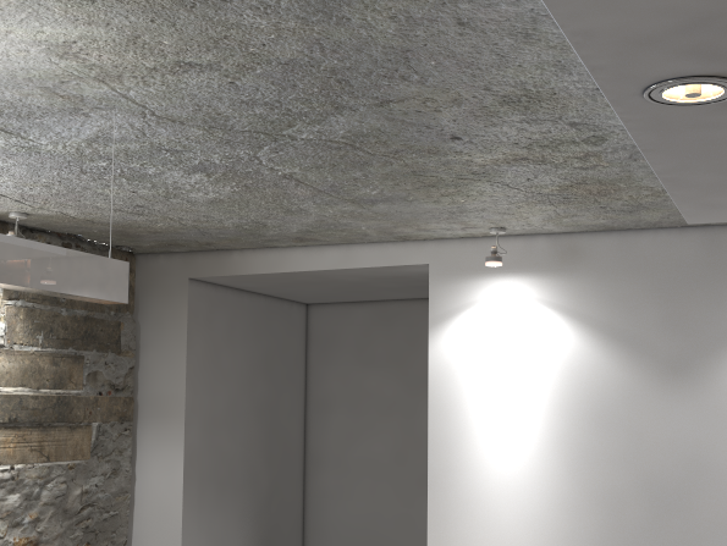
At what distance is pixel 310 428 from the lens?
670cm

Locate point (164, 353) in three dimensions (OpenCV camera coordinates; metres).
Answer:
(-1.01, 0.41, 5.57)

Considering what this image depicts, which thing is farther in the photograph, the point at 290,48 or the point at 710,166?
the point at 710,166

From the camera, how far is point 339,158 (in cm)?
350

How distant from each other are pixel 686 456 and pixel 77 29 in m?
3.18

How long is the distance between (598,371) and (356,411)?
222 cm

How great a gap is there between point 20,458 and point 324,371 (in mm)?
2297

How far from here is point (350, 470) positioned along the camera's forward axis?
258 inches

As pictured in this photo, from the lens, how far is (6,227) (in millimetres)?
4789

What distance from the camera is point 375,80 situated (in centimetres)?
267

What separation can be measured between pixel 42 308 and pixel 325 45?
2.95 metres

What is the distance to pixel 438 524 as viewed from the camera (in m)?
4.89

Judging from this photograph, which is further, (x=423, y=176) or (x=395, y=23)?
(x=423, y=176)

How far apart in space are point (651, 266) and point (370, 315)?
233 cm

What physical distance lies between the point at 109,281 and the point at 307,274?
8.45 feet

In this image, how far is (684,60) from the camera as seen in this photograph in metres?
2.04

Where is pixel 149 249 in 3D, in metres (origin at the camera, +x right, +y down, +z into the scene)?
(-1.07, -0.11, 5.54)

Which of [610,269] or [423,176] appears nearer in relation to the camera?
[423,176]

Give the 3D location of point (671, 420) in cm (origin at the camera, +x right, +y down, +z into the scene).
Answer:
(132, 63, 454)

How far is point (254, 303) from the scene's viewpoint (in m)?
6.19

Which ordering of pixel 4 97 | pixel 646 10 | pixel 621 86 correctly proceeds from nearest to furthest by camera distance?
pixel 646 10 < pixel 621 86 < pixel 4 97

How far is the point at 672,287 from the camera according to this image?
461 centimetres

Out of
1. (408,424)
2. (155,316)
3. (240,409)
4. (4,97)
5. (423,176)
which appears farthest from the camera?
(408,424)
